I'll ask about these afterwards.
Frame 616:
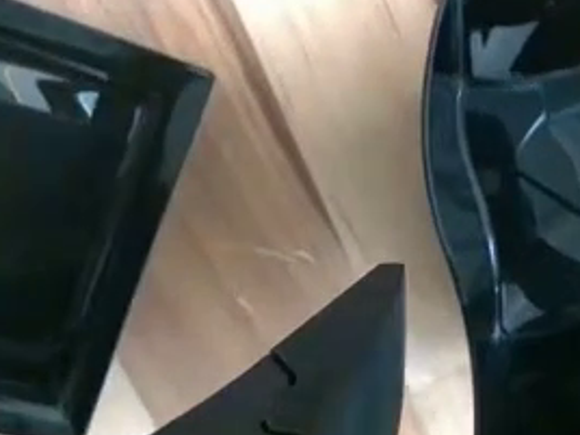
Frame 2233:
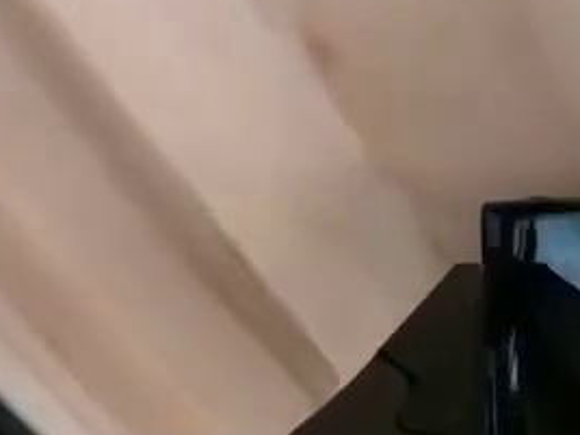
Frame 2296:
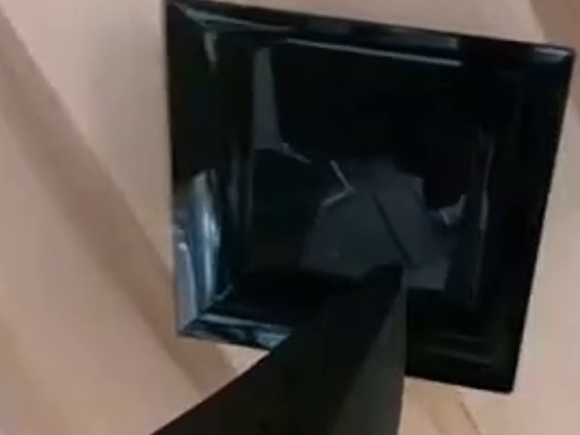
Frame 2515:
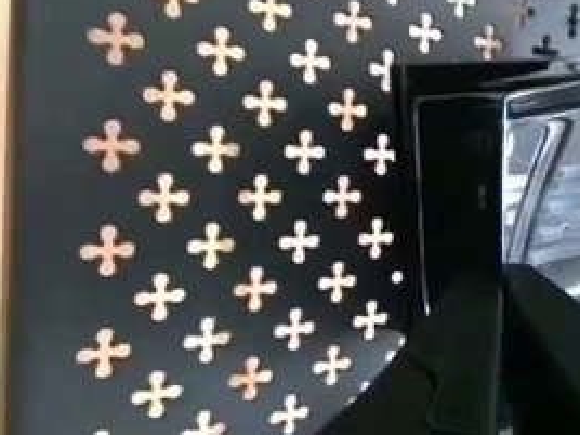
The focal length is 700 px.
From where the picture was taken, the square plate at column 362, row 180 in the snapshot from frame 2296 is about 11.0 cm away.
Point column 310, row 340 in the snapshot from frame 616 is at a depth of 8.0 cm.
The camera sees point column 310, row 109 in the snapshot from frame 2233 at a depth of 12.3 cm.
